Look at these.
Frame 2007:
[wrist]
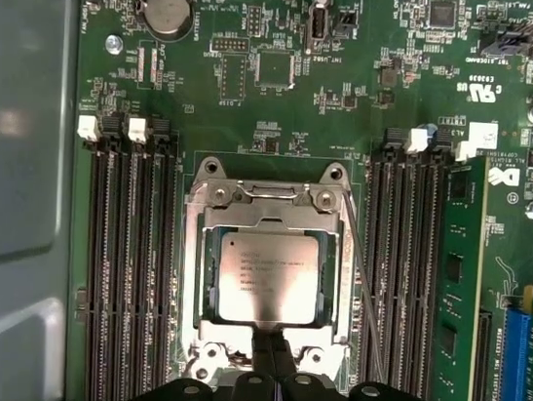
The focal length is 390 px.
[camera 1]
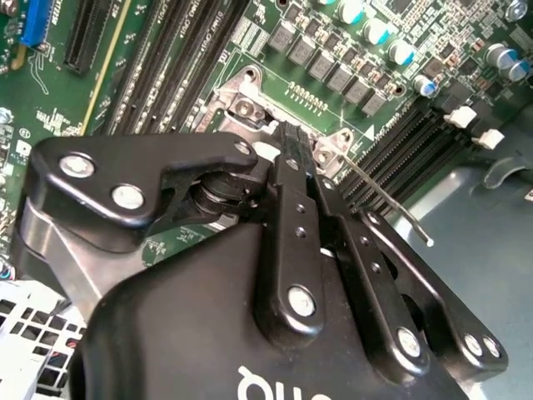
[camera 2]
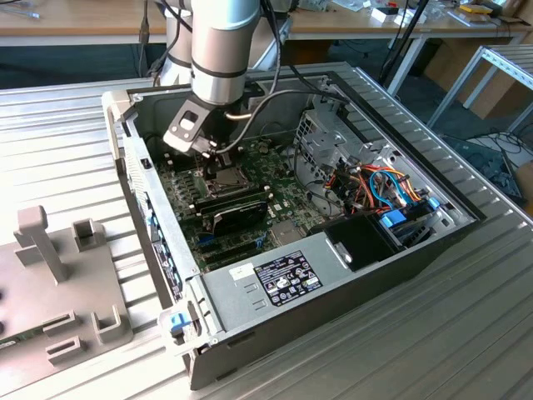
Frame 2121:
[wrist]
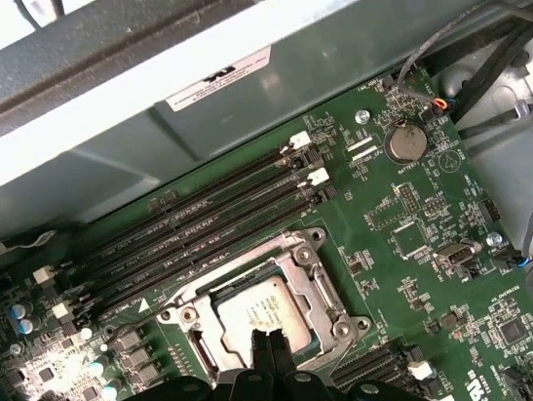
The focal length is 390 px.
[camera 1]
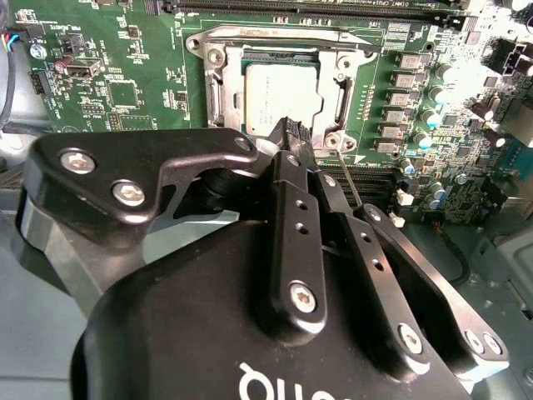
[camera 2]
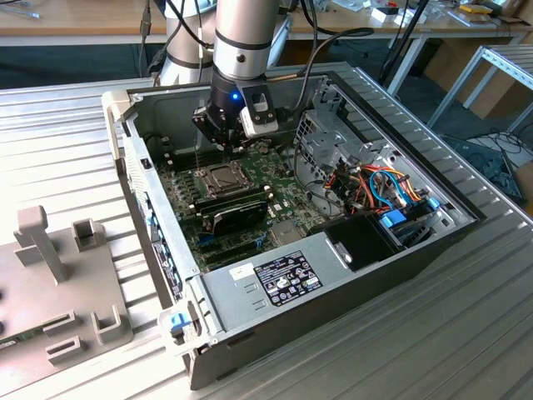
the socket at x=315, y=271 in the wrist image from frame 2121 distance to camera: 20.9 centimetres
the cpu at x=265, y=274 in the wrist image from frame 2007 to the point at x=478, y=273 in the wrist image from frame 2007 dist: 8.4 centimetres
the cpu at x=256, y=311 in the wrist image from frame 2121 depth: 20.5 centimetres
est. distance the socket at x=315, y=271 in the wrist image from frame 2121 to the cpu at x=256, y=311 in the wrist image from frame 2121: 3.8 centimetres
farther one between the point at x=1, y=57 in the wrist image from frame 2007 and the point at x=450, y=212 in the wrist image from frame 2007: The point at x=450, y=212 in the wrist image from frame 2007
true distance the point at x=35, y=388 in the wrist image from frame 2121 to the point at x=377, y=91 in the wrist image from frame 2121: 25.5 centimetres
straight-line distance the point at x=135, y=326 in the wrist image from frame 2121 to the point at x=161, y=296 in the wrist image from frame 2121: 2.1 centimetres
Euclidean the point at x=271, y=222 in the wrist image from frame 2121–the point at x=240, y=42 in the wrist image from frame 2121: 15.3 centimetres
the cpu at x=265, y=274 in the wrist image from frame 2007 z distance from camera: 16.8 centimetres
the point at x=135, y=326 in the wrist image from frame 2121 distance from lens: 20.8 centimetres
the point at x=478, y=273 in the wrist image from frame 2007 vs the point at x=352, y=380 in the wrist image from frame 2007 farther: The point at x=352, y=380 in the wrist image from frame 2007
